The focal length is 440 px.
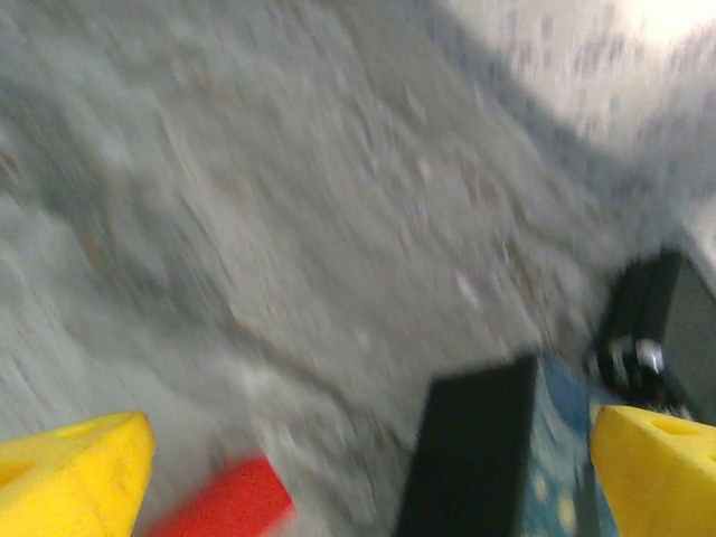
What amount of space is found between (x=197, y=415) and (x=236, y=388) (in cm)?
2.3

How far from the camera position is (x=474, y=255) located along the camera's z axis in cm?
38.2

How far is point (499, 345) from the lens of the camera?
36.0 cm

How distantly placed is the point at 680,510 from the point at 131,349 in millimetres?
210

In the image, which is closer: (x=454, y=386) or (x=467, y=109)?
(x=454, y=386)

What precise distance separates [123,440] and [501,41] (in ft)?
1.742

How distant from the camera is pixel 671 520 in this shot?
0.067 m

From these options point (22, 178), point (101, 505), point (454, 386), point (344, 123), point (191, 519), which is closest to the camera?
point (101, 505)

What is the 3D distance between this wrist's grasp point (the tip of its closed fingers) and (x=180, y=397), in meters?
0.149

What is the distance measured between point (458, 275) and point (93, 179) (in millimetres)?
263

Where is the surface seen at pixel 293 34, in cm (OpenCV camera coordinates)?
(-4.9, -18.6, 34.7)

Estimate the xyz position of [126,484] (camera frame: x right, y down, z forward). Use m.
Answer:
(-0.046, 0.043, 0.087)

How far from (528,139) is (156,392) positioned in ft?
1.581

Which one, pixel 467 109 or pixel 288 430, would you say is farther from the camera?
pixel 467 109

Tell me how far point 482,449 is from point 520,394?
1.39 inches

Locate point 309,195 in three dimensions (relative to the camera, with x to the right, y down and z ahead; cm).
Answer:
(-3.1, -5.0, 30.0)

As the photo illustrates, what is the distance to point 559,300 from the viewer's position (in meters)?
0.436

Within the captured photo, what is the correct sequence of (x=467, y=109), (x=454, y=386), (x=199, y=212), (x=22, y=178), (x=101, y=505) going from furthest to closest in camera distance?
1. (x=467, y=109)
2. (x=454, y=386)
3. (x=199, y=212)
4. (x=22, y=178)
5. (x=101, y=505)

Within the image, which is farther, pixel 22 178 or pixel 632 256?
pixel 632 256

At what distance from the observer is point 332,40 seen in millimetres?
372

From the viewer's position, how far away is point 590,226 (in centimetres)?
53.4

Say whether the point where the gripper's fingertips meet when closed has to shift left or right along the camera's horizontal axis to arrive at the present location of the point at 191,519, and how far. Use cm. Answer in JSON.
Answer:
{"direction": "left", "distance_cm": 6.7}

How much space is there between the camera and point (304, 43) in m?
0.350

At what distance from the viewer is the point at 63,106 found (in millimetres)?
226

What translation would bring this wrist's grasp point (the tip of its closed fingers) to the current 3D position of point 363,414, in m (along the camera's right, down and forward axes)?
(0.003, 0.054, 0.173)

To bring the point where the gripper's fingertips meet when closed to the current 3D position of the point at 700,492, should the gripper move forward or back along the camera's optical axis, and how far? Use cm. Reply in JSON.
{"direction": "back", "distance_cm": 3.2}

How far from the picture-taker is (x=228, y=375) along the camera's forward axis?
0.749 feet
